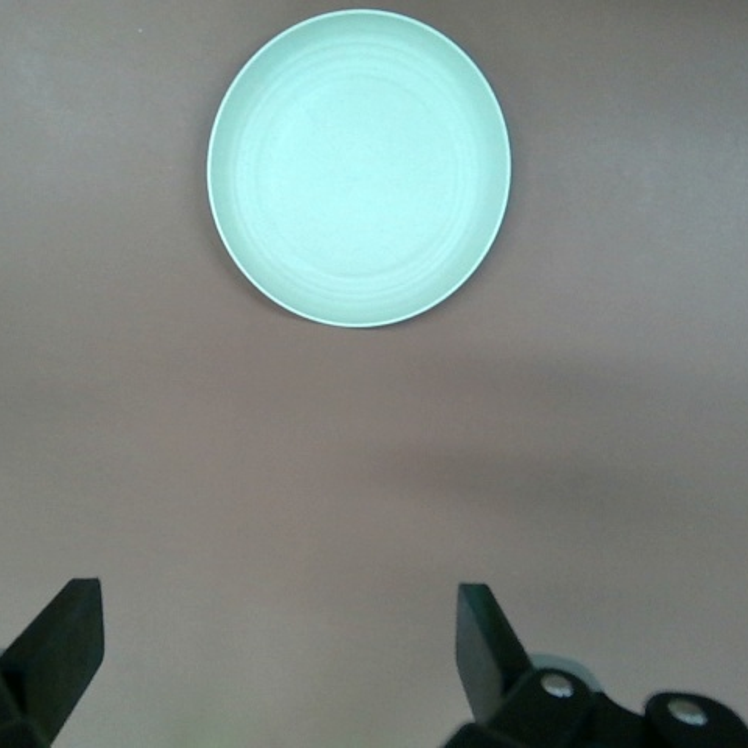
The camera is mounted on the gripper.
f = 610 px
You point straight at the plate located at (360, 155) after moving 41 millimetres to the right and 194 millimetres up.
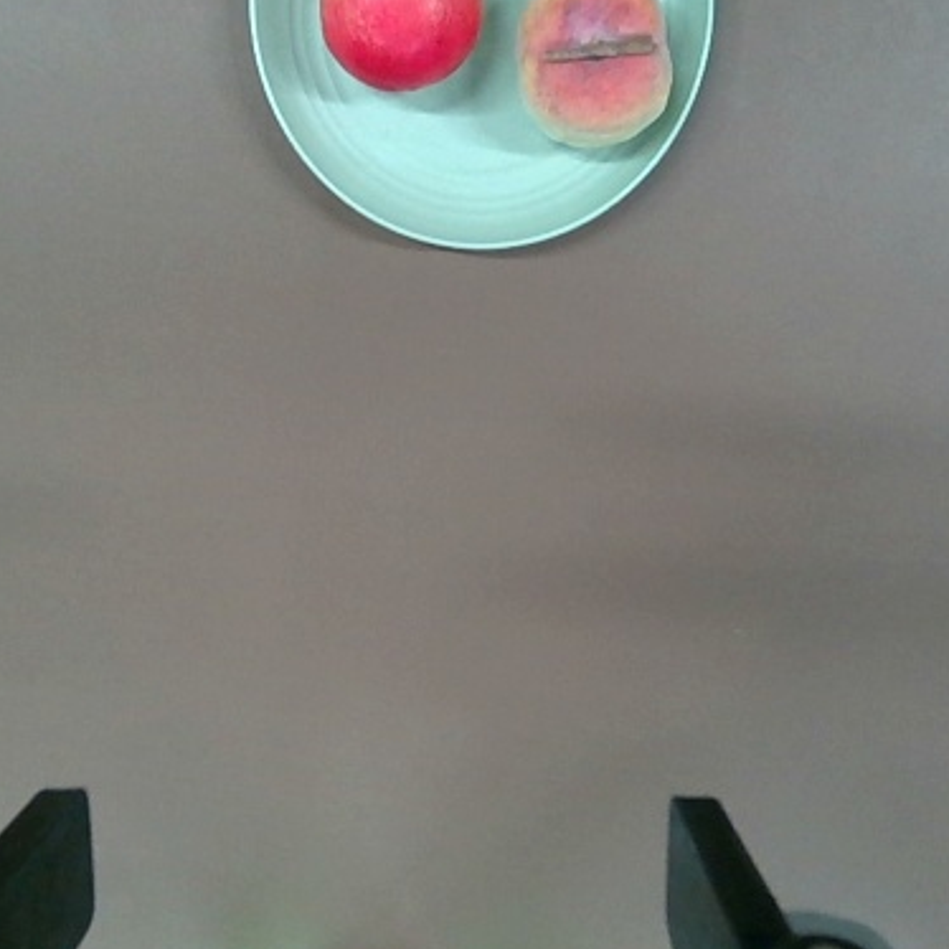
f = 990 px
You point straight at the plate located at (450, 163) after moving 13 millimetres to the right and 174 millimetres up.
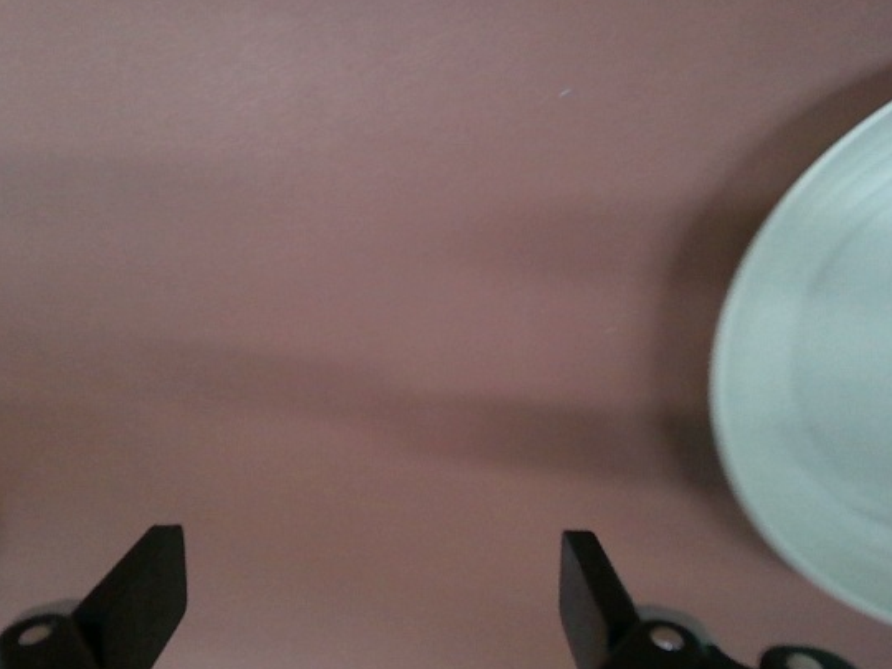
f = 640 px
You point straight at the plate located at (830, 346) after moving 174 millimetres to the right and 36 millimetres up.
